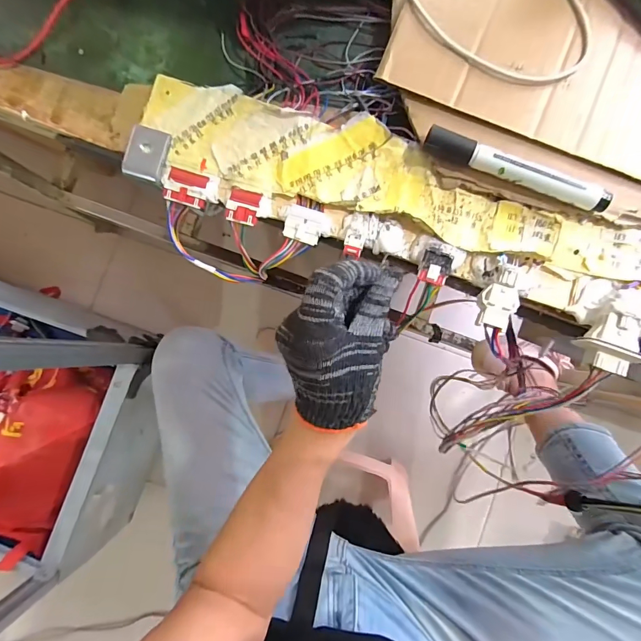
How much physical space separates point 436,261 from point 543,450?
0.510m

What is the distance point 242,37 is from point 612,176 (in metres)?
0.301

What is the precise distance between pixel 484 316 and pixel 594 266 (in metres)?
0.093

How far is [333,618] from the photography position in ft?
1.270

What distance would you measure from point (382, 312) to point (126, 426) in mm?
681

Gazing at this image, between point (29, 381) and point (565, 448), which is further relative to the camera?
point (29, 381)

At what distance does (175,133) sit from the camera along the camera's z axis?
0.303 meters

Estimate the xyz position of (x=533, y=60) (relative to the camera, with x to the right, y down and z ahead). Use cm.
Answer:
(15.8, -19.2, 28.1)

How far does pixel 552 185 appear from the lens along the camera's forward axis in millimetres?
261

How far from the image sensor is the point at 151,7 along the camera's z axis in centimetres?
32.7

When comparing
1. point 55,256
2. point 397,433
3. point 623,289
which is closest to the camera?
point 623,289

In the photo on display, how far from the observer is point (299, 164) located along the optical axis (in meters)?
0.292

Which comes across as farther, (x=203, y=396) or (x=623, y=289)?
(x=203, y=396)

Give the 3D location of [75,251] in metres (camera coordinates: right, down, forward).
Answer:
(-0.711, -0.200, 1.161)

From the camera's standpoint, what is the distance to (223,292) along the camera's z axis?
44.94 inches

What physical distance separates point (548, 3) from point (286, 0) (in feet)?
0.658

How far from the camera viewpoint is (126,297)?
3.645 feet

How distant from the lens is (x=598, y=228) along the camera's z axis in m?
0.277

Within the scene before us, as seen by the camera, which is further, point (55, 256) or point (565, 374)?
point (55, 256)

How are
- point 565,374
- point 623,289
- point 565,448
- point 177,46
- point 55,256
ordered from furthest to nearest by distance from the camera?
point 55,256 > point 565,374 > point 565,448 > point 177,46 > point 623,289

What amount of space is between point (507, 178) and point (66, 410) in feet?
3.071

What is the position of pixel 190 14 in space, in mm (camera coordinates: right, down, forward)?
(-106, -252, 324)

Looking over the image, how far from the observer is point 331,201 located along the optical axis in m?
0.290
